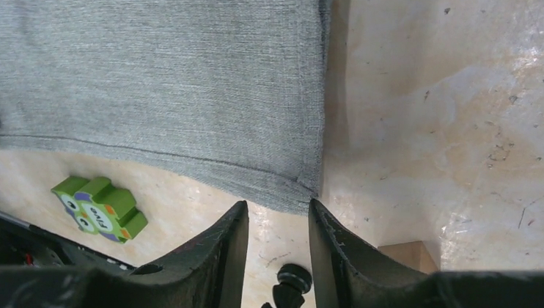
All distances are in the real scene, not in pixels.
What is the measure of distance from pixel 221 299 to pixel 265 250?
0.138m

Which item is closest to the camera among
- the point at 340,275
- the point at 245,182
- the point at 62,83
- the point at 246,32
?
the point at 340,275

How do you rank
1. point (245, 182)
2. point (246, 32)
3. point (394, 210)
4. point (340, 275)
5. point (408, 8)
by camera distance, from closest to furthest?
point (340, 275) → point (408, 8) → point (246, 32) → point (394, 210) → point (245, 182)

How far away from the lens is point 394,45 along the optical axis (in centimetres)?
11.0

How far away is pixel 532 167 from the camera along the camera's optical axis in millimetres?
112

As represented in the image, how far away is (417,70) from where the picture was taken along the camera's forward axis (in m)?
0.112

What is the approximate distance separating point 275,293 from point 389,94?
0.149 metres

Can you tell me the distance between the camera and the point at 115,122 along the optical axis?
7.70 inches

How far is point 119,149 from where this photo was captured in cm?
21.2

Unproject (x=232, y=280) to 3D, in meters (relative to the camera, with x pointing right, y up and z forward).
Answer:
(-0.012, -0.038, 0.095)

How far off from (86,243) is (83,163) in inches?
5.65

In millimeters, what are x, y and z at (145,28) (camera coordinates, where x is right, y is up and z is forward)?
(-57, 57, 147)

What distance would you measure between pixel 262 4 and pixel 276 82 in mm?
30

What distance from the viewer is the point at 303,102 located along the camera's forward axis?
0.133 meters

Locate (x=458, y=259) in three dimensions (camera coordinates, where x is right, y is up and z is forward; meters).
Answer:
(0.092, -0.052, 0.150)

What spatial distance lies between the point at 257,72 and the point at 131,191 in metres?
0.160

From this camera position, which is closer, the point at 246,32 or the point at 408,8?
the point at 408,8

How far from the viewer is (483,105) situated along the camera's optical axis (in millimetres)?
108

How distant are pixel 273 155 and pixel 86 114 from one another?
0.129 m

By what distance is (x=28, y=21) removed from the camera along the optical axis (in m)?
0.178

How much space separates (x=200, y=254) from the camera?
8.3 centimetres

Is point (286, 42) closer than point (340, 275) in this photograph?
No

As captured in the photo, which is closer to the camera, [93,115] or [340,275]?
[340,275]
